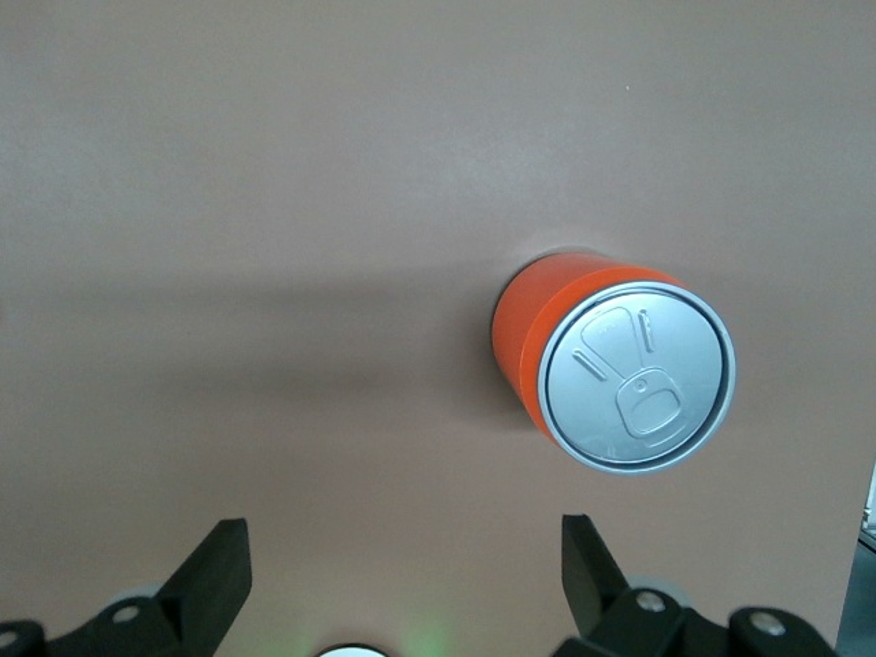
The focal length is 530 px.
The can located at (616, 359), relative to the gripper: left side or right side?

Right

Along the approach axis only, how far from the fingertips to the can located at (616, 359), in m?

0.258 metres

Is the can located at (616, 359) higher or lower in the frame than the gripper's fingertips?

Higher

